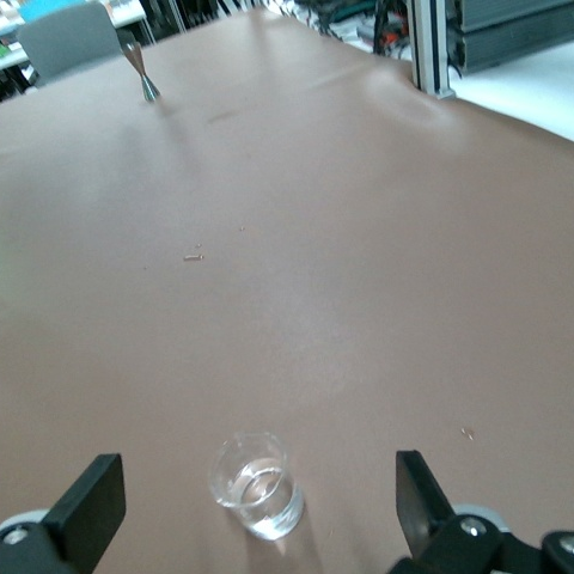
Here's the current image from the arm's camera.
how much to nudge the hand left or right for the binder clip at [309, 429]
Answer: No binder clip in this image.
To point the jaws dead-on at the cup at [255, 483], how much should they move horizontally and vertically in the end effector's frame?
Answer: Left: 1.5 cm; down: 10.0 cm.
